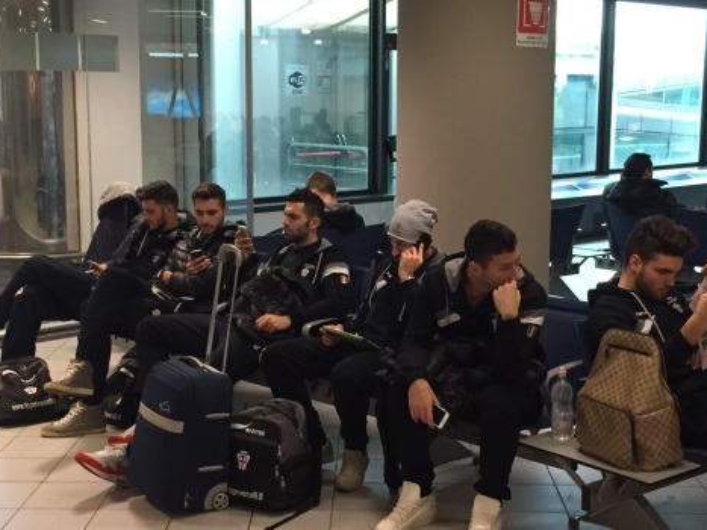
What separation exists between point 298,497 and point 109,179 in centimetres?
475

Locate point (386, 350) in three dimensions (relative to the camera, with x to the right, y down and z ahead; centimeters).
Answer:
(13, 33, 426)

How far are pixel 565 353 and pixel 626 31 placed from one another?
10.0 m

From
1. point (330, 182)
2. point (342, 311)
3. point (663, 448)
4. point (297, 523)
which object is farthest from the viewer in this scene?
point (330, 182)

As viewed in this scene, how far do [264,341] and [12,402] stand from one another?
4.63 ft

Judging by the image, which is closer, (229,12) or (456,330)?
(456,330)

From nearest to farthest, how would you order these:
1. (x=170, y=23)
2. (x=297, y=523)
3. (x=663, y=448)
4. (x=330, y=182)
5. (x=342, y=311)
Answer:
(x=663, y=448)
(x=297, y=523)
(x=342, y=311)
(x=330, y=182)
(x=170, y=23)

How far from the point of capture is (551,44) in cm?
578

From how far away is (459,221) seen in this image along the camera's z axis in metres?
5.74

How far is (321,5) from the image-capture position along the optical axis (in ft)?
34.2

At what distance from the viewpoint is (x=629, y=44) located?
1353 cm

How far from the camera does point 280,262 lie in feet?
16.7

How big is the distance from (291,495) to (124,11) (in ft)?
15.4

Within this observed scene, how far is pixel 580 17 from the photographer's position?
12.9m

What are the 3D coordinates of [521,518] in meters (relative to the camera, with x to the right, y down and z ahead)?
(0.64, 0.97, 4.20)

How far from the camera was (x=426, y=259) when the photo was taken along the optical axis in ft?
14.8

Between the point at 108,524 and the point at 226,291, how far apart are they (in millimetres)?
1460

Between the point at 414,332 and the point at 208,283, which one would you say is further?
the point at 208,283

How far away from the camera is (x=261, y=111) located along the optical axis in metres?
10.0

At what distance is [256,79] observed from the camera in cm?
994

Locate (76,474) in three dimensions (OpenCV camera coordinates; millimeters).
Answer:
(-1189, 900, 4753)

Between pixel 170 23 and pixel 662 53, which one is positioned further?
pixel 662 53

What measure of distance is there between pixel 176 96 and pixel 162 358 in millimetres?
3297
